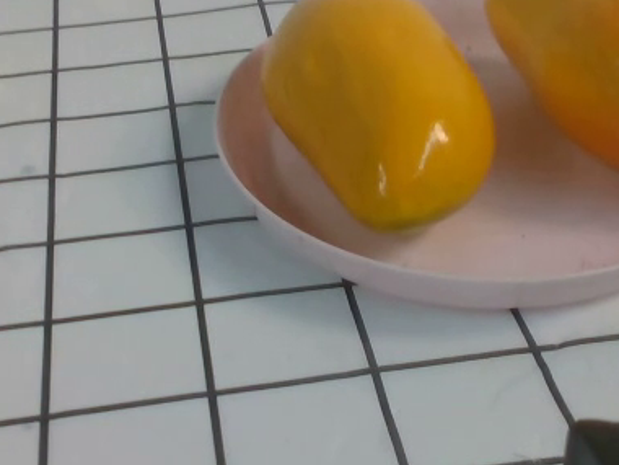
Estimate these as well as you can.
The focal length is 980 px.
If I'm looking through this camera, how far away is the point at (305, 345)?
About 29.8 centimetres.

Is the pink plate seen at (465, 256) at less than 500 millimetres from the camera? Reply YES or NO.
YES.

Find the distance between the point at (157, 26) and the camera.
About 46.2 centimetres.

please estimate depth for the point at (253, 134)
About 37.0 centimetres.

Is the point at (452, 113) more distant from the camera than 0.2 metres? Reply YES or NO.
YES.

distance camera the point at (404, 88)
About 30.7 centimetres.

